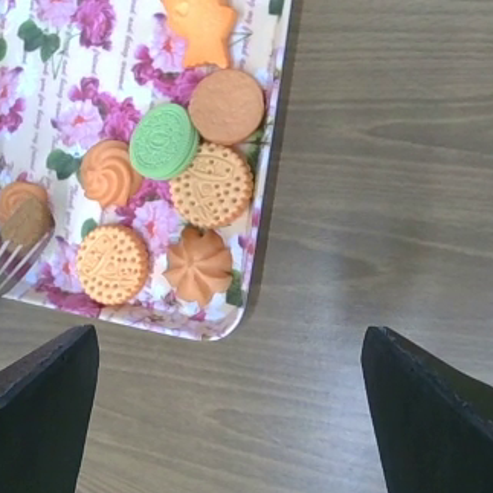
In the left-right direction, the flower-printed rectangular tray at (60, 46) is displaced from the claw by 105 millimetres to the left.
The sideways correction needed to align the end effector with the small round cookies is 34 millimetres to the left.
Along the gripper's pointing direction, the small round cookies lie ahead of the fingertips by 187 millimetres.
